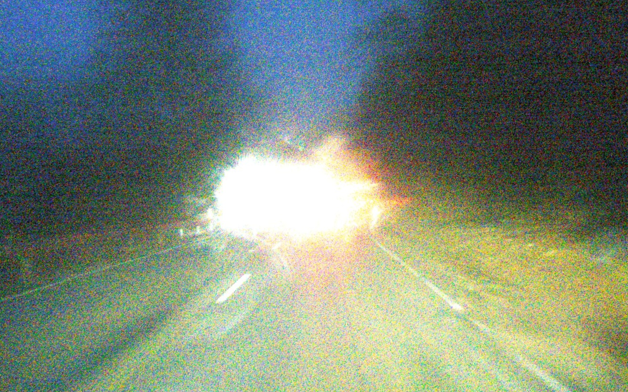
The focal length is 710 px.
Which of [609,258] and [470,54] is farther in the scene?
[470,54]

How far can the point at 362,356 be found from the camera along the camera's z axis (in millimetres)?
7141

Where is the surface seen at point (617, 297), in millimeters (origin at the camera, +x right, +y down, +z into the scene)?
(3917, 1249, 9052)

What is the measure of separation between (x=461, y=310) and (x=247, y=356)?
162 inches

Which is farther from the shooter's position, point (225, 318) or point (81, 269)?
point (81, 269)

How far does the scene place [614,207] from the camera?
15.9 metres

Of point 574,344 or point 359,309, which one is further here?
point 359,309

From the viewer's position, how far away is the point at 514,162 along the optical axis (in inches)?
1020

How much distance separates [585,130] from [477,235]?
4.02m

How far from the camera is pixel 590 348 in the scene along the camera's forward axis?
21.5 feet

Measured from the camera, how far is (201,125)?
60647 mm

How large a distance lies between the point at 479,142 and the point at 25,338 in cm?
2757

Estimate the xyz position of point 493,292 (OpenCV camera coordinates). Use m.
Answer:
(2.83, 1.45, 11.12)

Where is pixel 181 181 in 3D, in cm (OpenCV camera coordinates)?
(-848, -87, 4624)

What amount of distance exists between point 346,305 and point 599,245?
473cm

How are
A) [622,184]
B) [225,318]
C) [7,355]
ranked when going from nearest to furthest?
[7,355] < [225,318] < [622,184]

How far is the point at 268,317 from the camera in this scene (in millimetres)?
9623

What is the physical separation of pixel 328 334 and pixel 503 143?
21016 millimetres

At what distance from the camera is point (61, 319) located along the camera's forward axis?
9.96 meters

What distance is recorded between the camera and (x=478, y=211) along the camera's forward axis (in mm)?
34132

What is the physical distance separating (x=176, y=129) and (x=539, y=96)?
27.4 metres

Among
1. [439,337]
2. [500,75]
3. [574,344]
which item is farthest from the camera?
[500,75]

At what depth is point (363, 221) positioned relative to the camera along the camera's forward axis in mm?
34585
